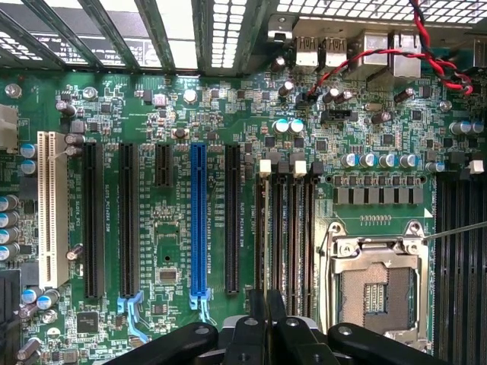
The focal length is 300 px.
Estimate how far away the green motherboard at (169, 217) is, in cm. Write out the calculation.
True size: about 26.3 cm
Endpoints: (19, 217), (434, 217)
Size in pixels = 434 - 19 = 415 px
Distance = focal length * true size / size in pixels = 300 * 26.3 / 415 = 19.0 cm
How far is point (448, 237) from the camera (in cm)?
20.0
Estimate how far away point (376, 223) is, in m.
0.198
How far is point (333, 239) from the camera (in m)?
0.194
